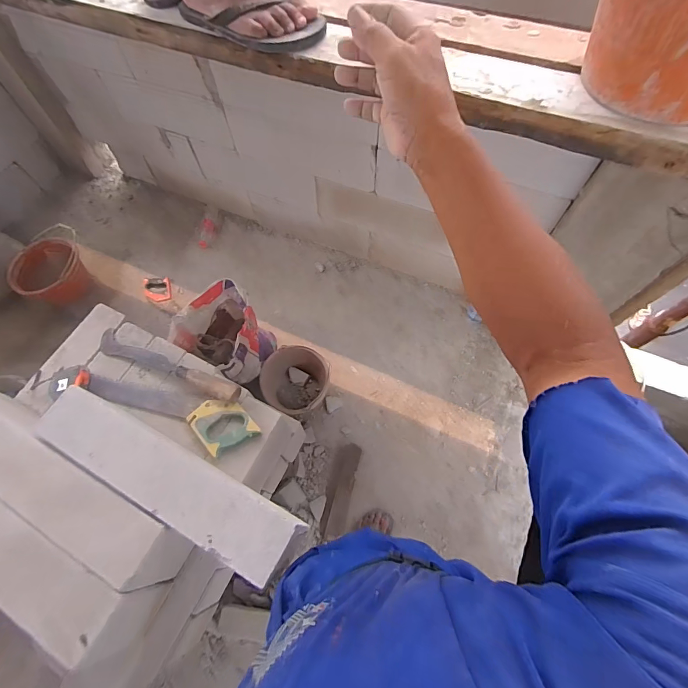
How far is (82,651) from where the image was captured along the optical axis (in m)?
0.53

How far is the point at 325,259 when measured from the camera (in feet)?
5.84

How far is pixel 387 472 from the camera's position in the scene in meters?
1.39

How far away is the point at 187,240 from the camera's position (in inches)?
71.80

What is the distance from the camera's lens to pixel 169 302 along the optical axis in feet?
5.65

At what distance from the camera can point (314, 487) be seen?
1.35m

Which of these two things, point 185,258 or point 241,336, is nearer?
point 241,336

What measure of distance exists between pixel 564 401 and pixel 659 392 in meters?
1.75

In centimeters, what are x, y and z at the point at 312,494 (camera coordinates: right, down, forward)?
(-11.2, 51.6, 133.8)

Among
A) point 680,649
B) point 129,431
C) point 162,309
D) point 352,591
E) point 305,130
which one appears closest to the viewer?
point 680,649

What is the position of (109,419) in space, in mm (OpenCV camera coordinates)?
(-426, 136, 684)

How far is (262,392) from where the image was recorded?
1.42m

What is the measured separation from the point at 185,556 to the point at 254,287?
1.21m

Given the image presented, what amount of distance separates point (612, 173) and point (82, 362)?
1407 millimetres

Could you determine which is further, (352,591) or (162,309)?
(162,309)

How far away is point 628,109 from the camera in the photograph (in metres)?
0.49

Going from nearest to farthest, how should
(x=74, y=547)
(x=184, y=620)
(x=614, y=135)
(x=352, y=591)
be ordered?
(x=352, y=591) → (x=614, y=135) → (x=74, y=547) → (x=184, y=620)

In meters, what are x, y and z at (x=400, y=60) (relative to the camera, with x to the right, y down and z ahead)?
(0.044, -0.223, 0.293)

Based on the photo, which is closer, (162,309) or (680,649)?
(680,649)

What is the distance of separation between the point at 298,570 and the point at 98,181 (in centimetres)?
227.1

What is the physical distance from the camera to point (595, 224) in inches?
41.83

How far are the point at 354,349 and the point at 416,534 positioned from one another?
2.352ft

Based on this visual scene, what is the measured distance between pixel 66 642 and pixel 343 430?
1014 mm
